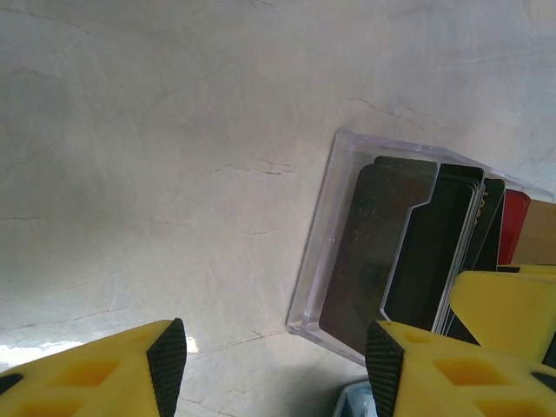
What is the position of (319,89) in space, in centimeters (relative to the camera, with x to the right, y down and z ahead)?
(2.1, -5.5, 15.5)

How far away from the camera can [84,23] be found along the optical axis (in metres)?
0.098

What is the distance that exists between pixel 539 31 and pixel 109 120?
0.346 metres

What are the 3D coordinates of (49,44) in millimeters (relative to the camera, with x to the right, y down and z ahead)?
(-63, -46, 95)

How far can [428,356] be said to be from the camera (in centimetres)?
6.8

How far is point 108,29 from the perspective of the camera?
0.334 ft

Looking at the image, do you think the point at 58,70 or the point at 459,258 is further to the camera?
the point at 459,258

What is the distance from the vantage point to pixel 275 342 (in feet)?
0.568

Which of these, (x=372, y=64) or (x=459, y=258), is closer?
(x=459, y=258)

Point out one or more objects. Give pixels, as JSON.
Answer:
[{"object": "clear plastic open box", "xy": [317, 252]}]

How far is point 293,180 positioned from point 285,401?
0.124 m

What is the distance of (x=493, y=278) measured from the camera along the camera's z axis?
0.373 feet

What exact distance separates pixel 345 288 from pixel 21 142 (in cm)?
14.4

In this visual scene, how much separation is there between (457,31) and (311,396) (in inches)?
9.47

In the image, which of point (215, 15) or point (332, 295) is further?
point (332, 295)

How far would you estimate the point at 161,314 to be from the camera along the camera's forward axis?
0.132 meters

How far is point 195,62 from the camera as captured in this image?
12.0cm

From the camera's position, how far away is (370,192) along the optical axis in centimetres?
16.9
